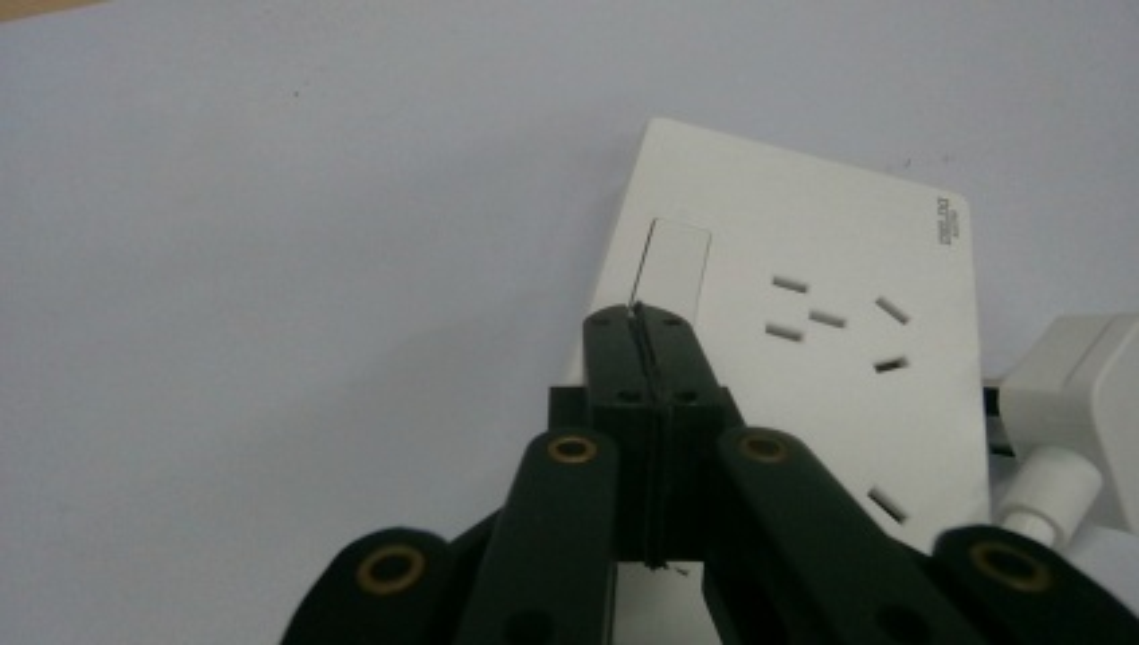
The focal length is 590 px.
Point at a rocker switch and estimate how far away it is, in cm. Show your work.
Pixel: (672, 264)
Opposite edges: (642, 261), (702, 276)
Size in pixels = sqrt((702 - 642)**2 + (276 - 261)**2) = 62 px
Real size ~ 1.4 cm
Depth = focal length * real size / size in pixels = 590 * 1.4 / 62 = 13.3 cm
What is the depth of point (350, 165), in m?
0.173
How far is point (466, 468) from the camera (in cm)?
13.4
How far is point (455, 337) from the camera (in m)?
0.149
